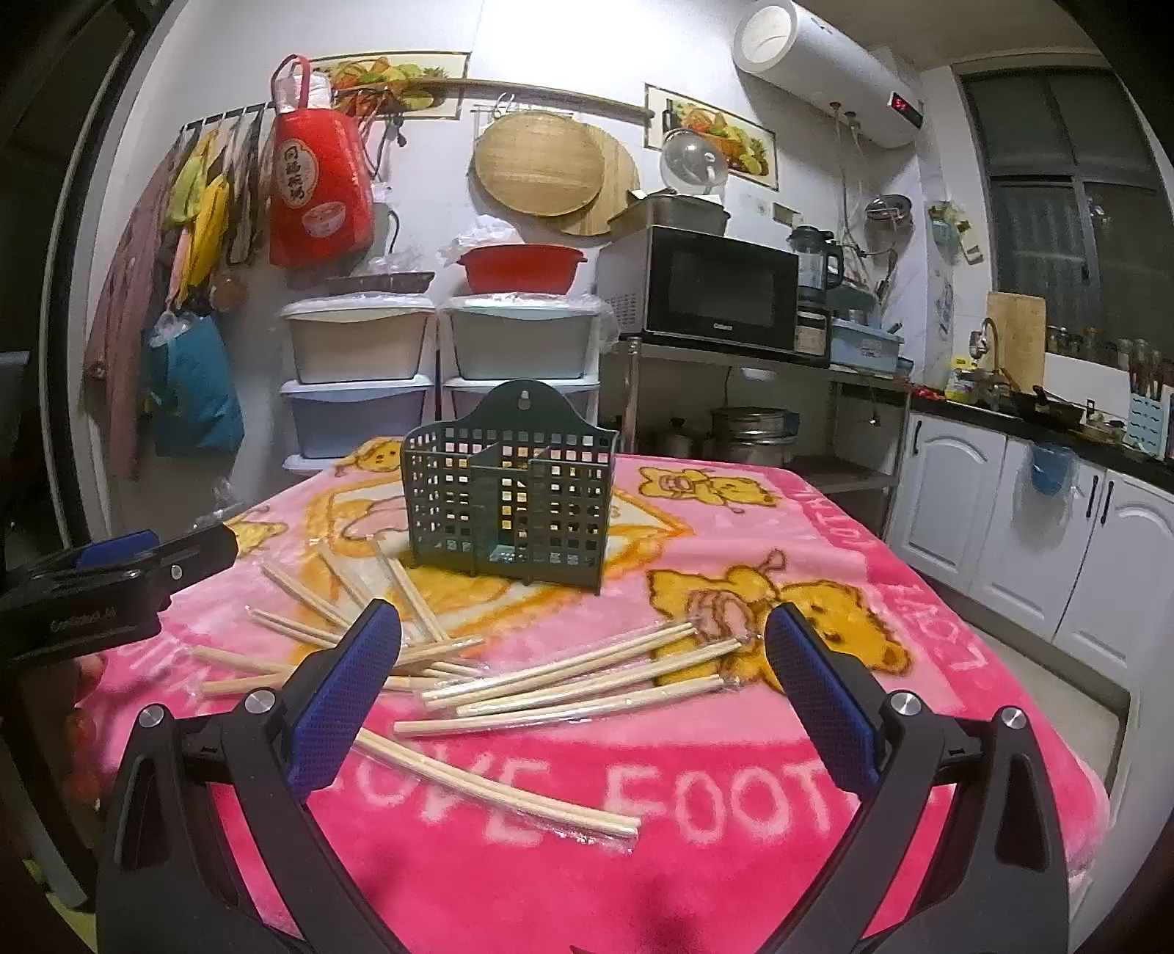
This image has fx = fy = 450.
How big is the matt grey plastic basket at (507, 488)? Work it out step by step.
Real size ≈ 17.4 cm
Edges: (493, 574), (520, 380)
Apparent size = sqrt((520 - 493)^2 + (574 - 380)^2) = 196 px
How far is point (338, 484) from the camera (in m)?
0.590
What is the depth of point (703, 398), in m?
1.466
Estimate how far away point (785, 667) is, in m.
0.097
